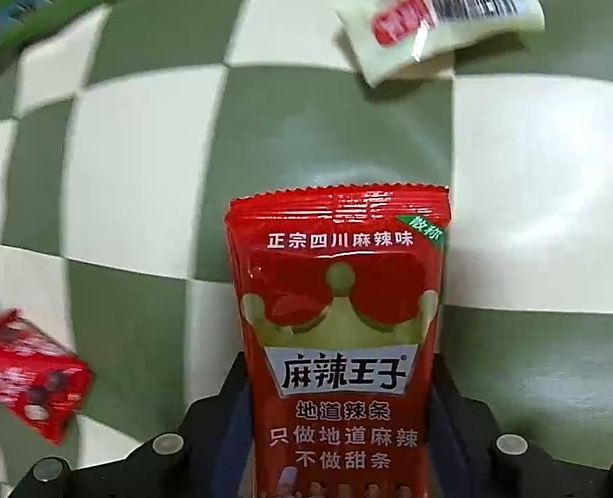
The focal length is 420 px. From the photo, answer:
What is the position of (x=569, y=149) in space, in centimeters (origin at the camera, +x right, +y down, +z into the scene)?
(8.0, -3.1, 10.9)

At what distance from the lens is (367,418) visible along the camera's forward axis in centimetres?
9.9

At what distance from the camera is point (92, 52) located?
16.4cm

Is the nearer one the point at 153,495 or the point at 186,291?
the point at 153,495

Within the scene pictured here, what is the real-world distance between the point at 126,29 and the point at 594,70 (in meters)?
0.190

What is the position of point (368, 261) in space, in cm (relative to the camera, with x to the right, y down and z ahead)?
(1.5, 0.3, 9.8)

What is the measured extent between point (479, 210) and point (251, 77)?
9.0cm

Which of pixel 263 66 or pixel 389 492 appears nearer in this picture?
pixel 389 492

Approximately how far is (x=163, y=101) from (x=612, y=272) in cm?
16.9

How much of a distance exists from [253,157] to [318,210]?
0.155 feet

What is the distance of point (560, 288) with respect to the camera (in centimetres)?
10.9

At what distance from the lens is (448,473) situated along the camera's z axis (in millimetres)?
79

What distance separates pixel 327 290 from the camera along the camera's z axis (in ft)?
0.326

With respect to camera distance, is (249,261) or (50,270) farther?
(50,270)

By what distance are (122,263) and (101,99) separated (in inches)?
2.86

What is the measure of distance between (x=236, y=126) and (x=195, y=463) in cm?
10.8

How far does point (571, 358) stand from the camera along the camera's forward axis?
0.107 m

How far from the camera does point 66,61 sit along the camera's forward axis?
0.553 ft

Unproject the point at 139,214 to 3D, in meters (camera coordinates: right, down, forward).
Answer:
(-0.063, -0.013, 0.149)

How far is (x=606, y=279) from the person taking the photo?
0.343 ft

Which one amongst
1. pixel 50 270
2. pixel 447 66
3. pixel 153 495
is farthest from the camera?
pixel 50 270

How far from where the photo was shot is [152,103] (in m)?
0.151

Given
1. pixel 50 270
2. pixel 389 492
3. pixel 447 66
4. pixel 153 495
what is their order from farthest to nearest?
pixel 50 270 → pixel 447 66 → pixel 389 492 → pixel 153 495
